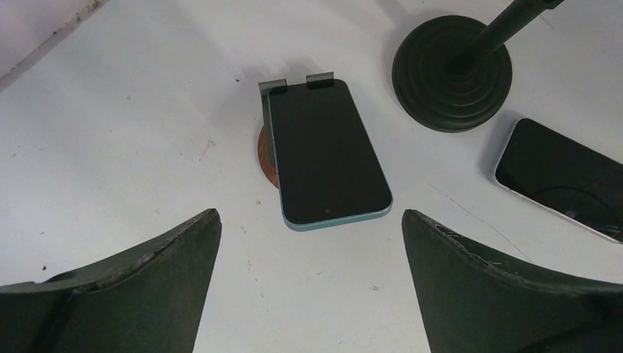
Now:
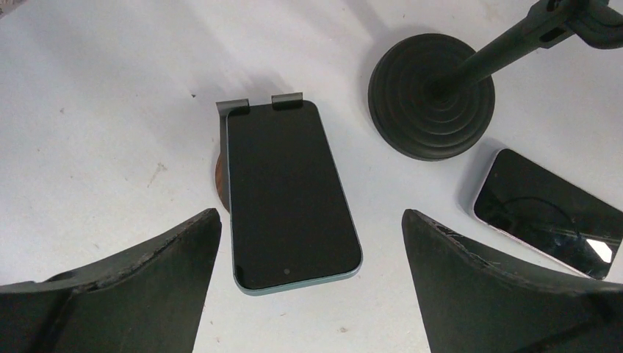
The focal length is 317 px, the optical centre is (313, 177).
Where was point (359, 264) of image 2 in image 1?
[390, 204]
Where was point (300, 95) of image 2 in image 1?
[331, 74]
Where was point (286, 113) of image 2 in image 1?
[320, 91]
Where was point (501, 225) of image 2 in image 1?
[522, 190]
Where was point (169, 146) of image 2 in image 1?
[217, 125]
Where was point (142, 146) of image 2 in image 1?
[195, 125]
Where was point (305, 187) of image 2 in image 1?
[340, 147]
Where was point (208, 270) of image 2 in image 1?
on the gripper
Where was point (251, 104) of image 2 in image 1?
[288, 83]
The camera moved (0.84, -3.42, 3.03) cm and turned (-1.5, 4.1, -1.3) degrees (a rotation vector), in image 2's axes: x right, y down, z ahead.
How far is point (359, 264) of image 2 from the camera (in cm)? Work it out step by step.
In image 1: (390, 204)
Lens distortion: small
Without the rotation = (390, 204) rotated by (1.5, -4.1, 1.3) degrees = (366, 197)
Shift in y = 197 - 264 = -67 px
Pixels from centre = 197 - 177 = 20 px
Depth = (focal length · move down - pixels from centre · move ahead) / shift = (317 · (-3.42) - 20 · 3.03) / (-67) = (-1084.14 - 60.6) / (-67) = -1144.74 / (-67) = 17.1 cm
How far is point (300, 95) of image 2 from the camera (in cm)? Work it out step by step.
In image 1: (331, 74)
Lens distortion: small
Without the rotation = (331, 74) rotated by (1.5, -4.1, 1.3) degrees = (311, 65)
Shift in y = 65 - 95 = -30 px
Pixels from centre = 65 - 177 = -112 px
Depth = (focal length · move down - pixels from centre · move ahead) / shift = (317 · (-3.42) - (-112) · 3.03) / (-30) = (-1084.14 - (-339.36)) / (-30) = -744.78 / (-30) = 24.8 cm
